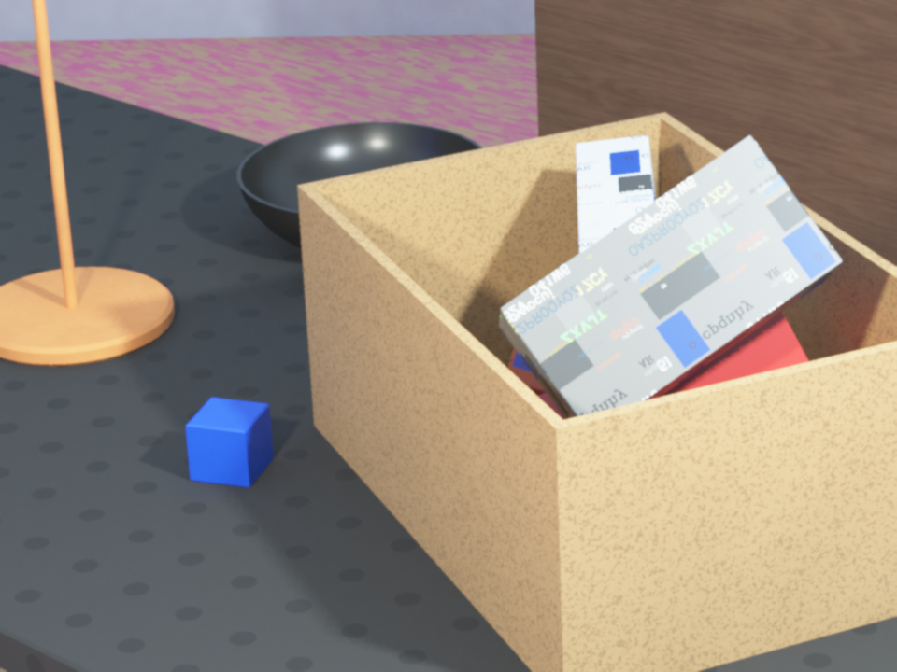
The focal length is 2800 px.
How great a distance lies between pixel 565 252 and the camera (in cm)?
185.2

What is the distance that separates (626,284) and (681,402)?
111mm

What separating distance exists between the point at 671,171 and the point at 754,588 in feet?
1.292

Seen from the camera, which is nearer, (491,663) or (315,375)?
(491,663)

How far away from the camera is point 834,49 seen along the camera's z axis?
2.578 m

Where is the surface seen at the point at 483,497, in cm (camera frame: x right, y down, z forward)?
(2.0, 9.1, 156.5)

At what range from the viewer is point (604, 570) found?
1491 mm

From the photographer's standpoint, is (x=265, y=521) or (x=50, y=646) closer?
(x=50, y=646)

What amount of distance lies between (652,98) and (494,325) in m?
0.942

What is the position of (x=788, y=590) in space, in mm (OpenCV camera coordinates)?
(188, 141, 1548)

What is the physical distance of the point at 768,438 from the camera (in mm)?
1502

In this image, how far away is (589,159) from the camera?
1.758 m

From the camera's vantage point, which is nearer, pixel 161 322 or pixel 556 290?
pixel 556 290

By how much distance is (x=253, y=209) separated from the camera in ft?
6.745

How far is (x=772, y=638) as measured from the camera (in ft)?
5.107

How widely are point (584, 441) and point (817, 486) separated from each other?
153 mm

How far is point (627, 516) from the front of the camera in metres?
1.484
